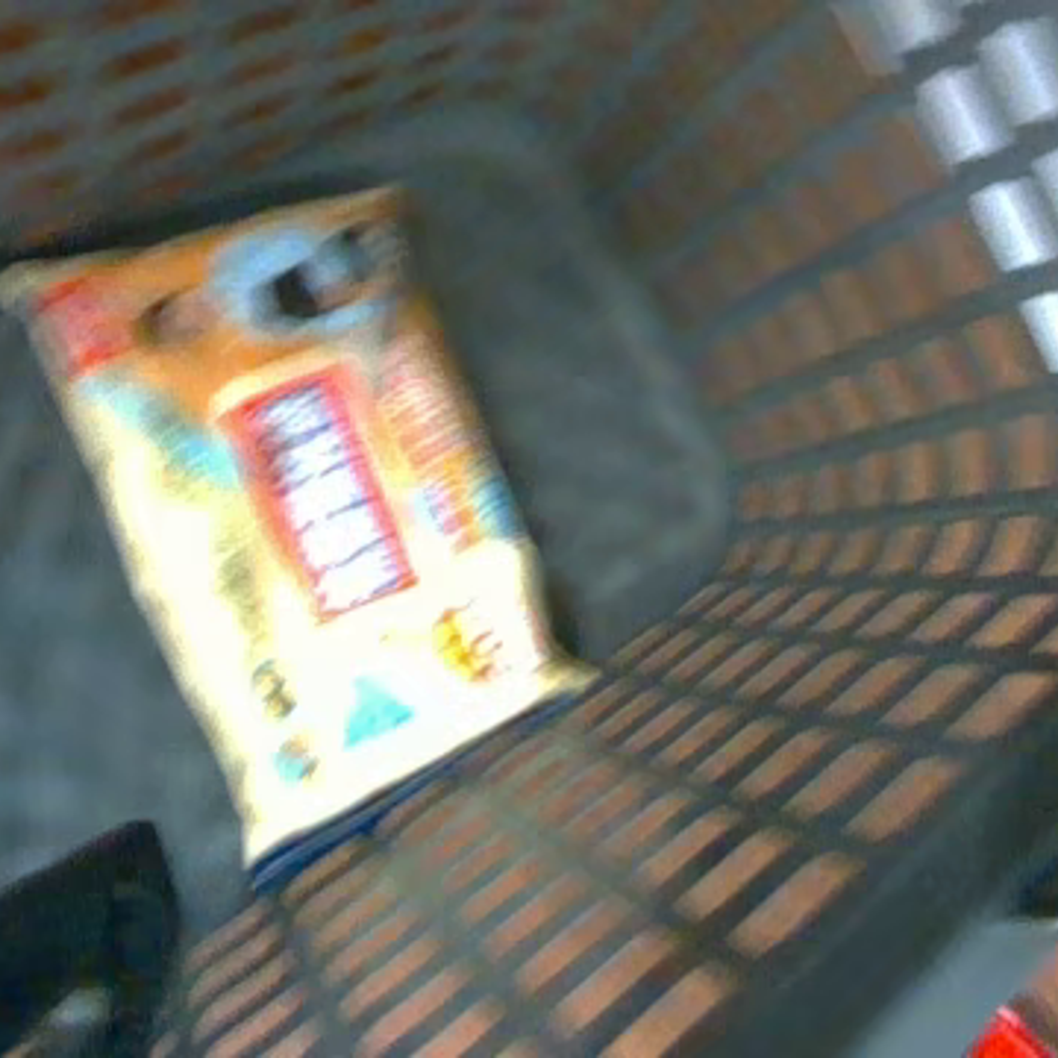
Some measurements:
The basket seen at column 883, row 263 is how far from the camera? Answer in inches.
roughly 13 in
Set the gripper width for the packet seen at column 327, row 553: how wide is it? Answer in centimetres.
roughly 14 cm
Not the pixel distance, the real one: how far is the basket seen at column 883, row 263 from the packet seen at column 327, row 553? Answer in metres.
roughly 0.22 m
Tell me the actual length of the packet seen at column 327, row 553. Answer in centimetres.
roughly 21 cm
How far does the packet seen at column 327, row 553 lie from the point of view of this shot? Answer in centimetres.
roughly 35 cm
